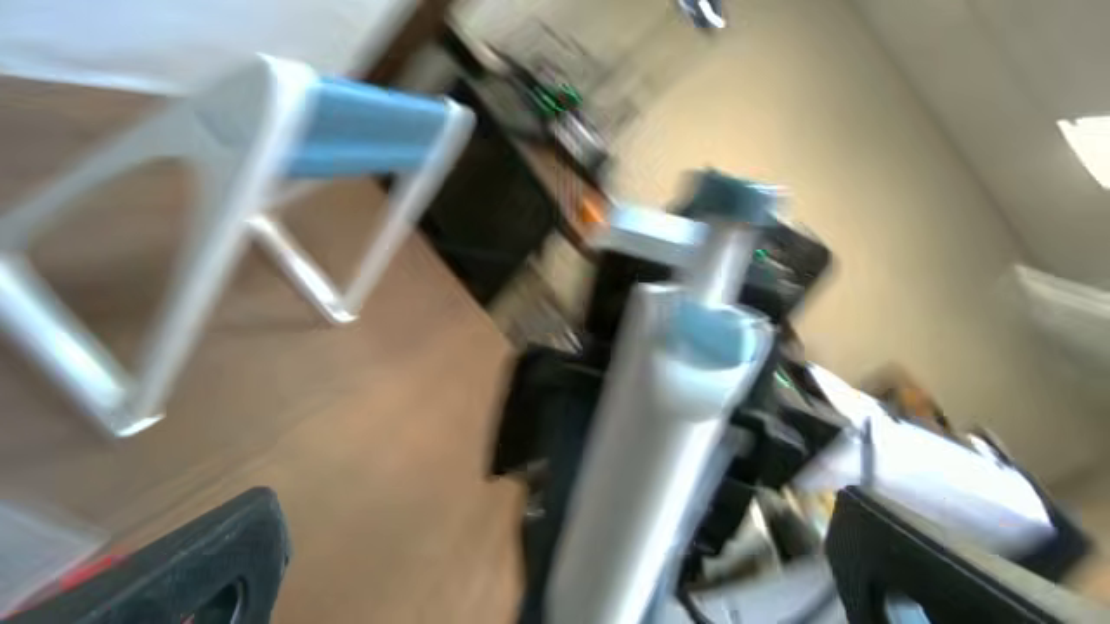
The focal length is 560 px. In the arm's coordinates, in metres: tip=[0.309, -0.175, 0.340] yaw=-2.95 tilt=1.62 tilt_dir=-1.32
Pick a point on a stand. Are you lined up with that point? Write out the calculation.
Stand: at (261, 191)
Going straight down, the gripper lands: below the image
Gap right in the image: about -0.130 m
Gap up in the image: about 0.259 m
Image right, in the arm's axes = (cos(yaw), sin(yaw)) = (cos(-2.95), sin(-2.95)) = (-0.982, -0.190)
Image up, in the arm's axes = (-sin(yaw), cos(yaw)) = (0.190, -0.982)
Move = gap right * image right + gap up * image up = -0.130 * (-0.982, -0.190) + 0.259 * (0.190, -0.982) = (0.177, -0.230) m
Goal = tip + move = (0.309, -0.175) + (0.177, -0.230) = (0.486, -0.405) m
Distance to move = sqrt(0.177^2 + (-0.230)^2) = 0.290 m
Lined up (within 0.02 m)? 0.290 >= 0.02, so no
